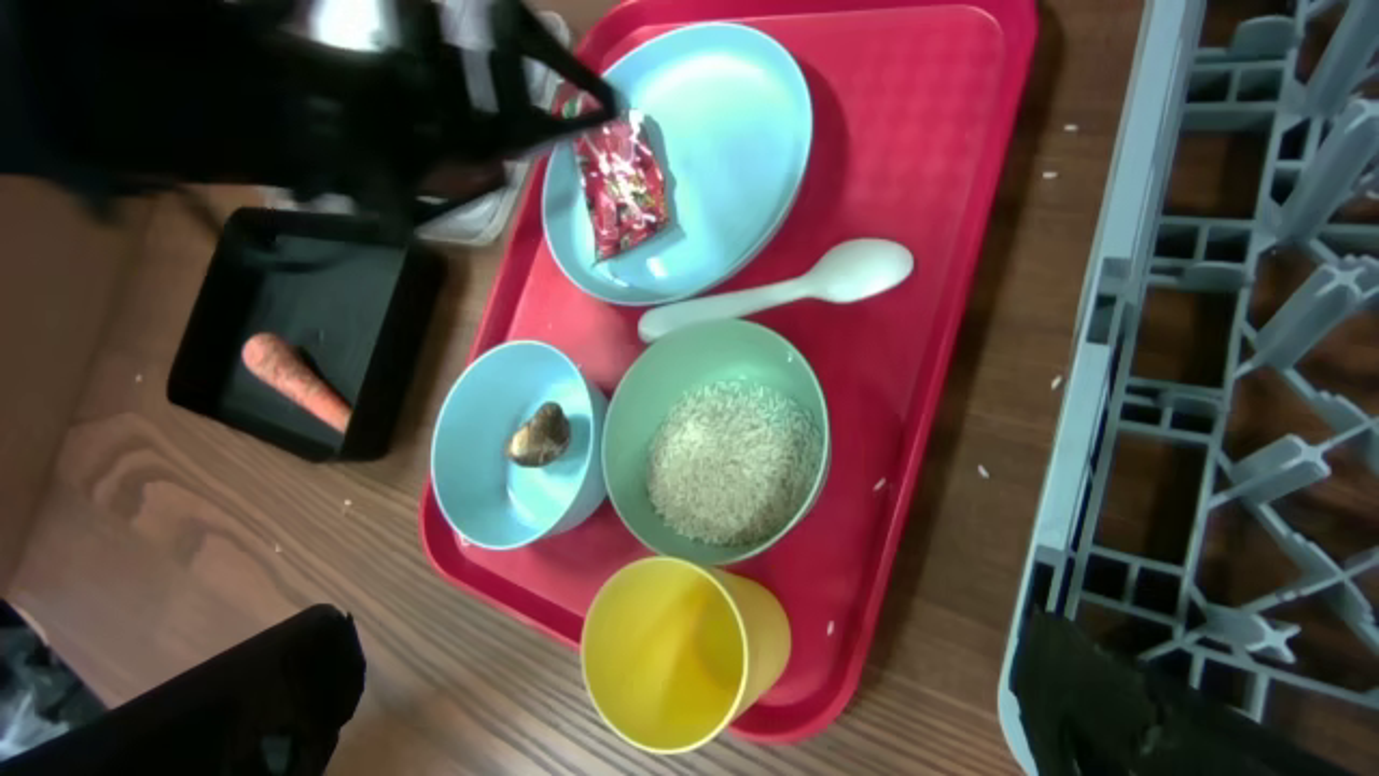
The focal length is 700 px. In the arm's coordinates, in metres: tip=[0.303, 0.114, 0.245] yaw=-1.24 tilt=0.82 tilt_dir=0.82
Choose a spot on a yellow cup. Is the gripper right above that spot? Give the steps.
Yellow cup: at (688, 652)
Spot straight below the gripper: (934, 602)
Offset right in the picture ≈ -0.115 m
Offset up in the picture ≈ -0.025 m
Picture right, in the arm's axes = (cos(yaw), sin(yaw)) = (cos(-1.24), sin(-1.24)) = (0.325, -0.946)
Picture up, in the arm's axes = (-sin(yaw), cos(yaw)) = (0.946, 0.325)
Move = offset right × picture right + offset up × picture up = -0.115 × (0.325, -0.946) + (-0.025) × (0.946, 0.325) = (-0.061, 0.101) m
Goal = tip + move = (0.303, 0.114) + (-0.061, 0.101) = (0.242, 0.215) m
Length of the move = √((-0.061)² + 0.101²) = 0.118 m
Lined up (within 0.02 m)? 0.118 ≥ 0.02, so no
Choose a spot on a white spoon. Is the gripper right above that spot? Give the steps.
White spoon: at (787, 292)
Spot straight below the gripper: (934, 602)
Offset right in the picture ≈ -0.062 m
Offset up in the picture ≈ 0.160 m
Picture right, in the arm's axes = (cos(yaw), sin(yaw)) = (cos(-1.24), sin(-1.24)) = (0.325, -0.946)
Picture up, in the arm's axes = (-sin(yaw), cos(yaw)) = (0.946, 0.325)
Move = offset right × picture right + offset up × picture up = -0.062 × (0.325, -0.946) + 0.160 × (0.946, 0.325) = (0.131, 0.111) m
Goal = tip + move = (0.303, 0.114) + (0.131, 0.111) = (0.434, 0.225) m
Length of the move = √(0.131² + 0.111²) = 0.172 m
Lined up (within 0.02 m)? 0.172 ≥ 0.02, so no
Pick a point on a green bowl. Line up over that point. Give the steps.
Green bowl: at (716, 440)
Spot straight below the gripper: (934, 602)
Offset right in the picture ≈ -0.101 m
Offset up in the picture ≈ 0.080 m
Picture right, in the arm's axes = (cos(yaw), sin(yaw)) = (cos(-1.24), sin(-1.24)) = (0.325, -0.946)
Picture up, in the arm's axes = (-sin(yaw), cos(yaw)) = (0.946, 0.325)
Move = offset right × picture right + offset up × picture up = -0.101 × (0.325, -0.946) + 0.080 × (0.946, 0.325) = (0.043, 0.122) m
Goal = tip + move = (0.303, 0.114) + (0.043, 0.122) = (0.346, 0.236) m
Length of the move = √(0.043² + 0.122²) = 0.129 m
Lined up before the move (within 0.02 m)? 0.129 ≥ 0.02, so no
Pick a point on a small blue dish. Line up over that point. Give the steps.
Small blue dish: at (485, 486)
Spot straight below the gripper: (934, 602)
Offset right in the picture ≈ -0.258 m
Offset up in the picture ≈ 0.064 m
Picture right, in the arm's axes = (cos(yaw), sin(yaw)) = (cos(-1.24), sin(-1.24)) = (0.325, -0.946)
Picture up, in the arm's axes = (-sin(yaw), cos(yaw)) = (0.946, 0.325)
Move = offset right × picture right + offset up × picture up = -0.258 × (0.325, -0.946) + 0.064 × (0.946, 0.325) = (-0.023, 0.265) m
Goal = tip + move = (0.303, 0.114) + (-0.023, 0.265) = (0.280, 0.379) m
Length of the move = √((-0.023)² + 0.265²) = 0.266 m
Lined up before the move (within 0.02 m)? 0.266 ≥ 0.02, so no
